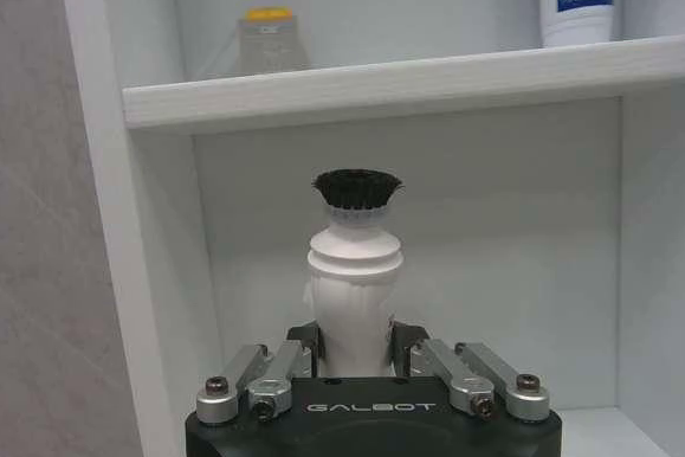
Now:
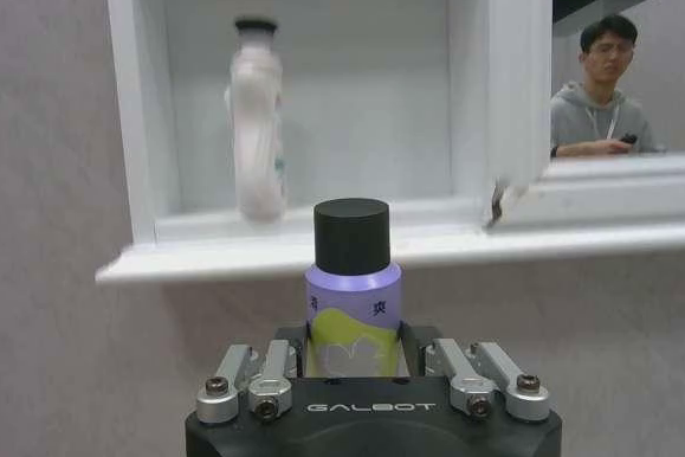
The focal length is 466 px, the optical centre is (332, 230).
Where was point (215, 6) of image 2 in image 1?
[273, 143]
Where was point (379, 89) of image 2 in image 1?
[513, 247]
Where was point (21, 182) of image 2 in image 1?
[31, 378]
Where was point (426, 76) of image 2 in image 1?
[586, 225]
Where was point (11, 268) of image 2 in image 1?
out of view
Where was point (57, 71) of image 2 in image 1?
[65, 237]
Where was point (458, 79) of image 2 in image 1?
[647, 244]
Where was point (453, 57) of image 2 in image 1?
[635, 204]
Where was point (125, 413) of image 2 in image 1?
out of view
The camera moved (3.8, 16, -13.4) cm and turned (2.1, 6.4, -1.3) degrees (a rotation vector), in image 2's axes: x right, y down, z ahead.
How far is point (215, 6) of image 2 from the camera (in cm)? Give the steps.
Match in image 1: (273, 143)
Lens distortion: small
With the camera's turn undone = (273, 143) rotated by (-2.1, -6.4, 1.3) degrees = (222, 157)
Shift in y = 157 - 6 = 151 px
Pixels from centre = 157 - 230 = -73 px
Depth = (focal length × move down - pixels from centre × move ahead) / shift = (466 × 16 - (-73) × (-13.4)) / 151 = (7456 - 978.2) / 151 = 6477.8 / 151 = 42.9 cm
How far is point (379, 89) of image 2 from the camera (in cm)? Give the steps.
Match in image 1: (513, 247)
Lens distortion: small
With the camera's turn undone = (513, 247) rotated by (-2.1, -6.4, 1.3) degrees = (455, 267)
Shift in y = 267 - 89 = 178 px
Pixels from centre = 267 - 230 = 37 px
Depth = (focal length × move down - pixels from centre × move ahead) / shift = (466 × 16 - 37 × (-13.4)) / 178 = (7456 - (-495.8)) / 178 = 7951.8 / 178 = 44.7 cm
